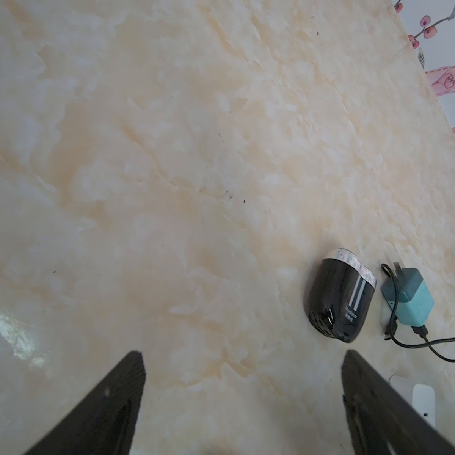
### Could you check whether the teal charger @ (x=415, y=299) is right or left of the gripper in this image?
Right.

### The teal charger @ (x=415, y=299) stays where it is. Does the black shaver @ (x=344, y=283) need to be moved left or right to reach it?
Right.

